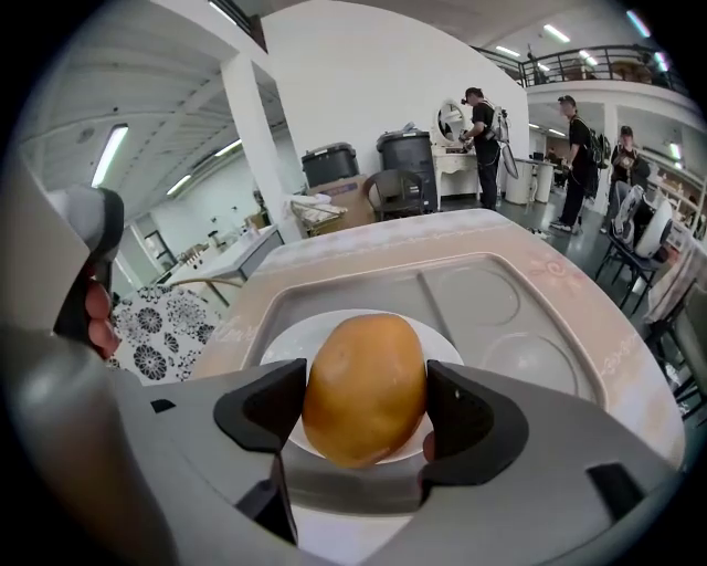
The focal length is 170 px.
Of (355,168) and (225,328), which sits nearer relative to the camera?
(225,328)

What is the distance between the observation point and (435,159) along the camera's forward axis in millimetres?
1678

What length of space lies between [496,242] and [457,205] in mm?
2469

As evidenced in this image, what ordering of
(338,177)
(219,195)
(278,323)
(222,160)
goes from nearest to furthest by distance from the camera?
(278,323), (338,177), (222,160), (219,195)

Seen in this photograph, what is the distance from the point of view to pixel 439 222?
0.335m

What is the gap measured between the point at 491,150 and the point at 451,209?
0.924 meters

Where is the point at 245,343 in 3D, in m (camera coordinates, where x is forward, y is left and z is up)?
(0.191, 0.152, -0.083)

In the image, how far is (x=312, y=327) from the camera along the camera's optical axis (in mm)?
147

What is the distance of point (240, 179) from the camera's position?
12.290 feet

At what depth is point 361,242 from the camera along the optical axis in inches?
13.20

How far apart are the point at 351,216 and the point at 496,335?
5.361 ft

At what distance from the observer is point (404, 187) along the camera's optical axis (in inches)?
58.77

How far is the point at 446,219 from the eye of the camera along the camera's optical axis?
34.2 cm

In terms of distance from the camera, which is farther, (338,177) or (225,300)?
(338,177)

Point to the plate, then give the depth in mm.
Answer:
(286, 345), 141 mm

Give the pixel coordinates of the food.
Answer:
(363, 380)

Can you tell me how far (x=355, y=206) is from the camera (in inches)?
60.52

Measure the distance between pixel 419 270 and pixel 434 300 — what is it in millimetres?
49

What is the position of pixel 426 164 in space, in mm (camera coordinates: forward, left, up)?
(1438, -697, 1206)
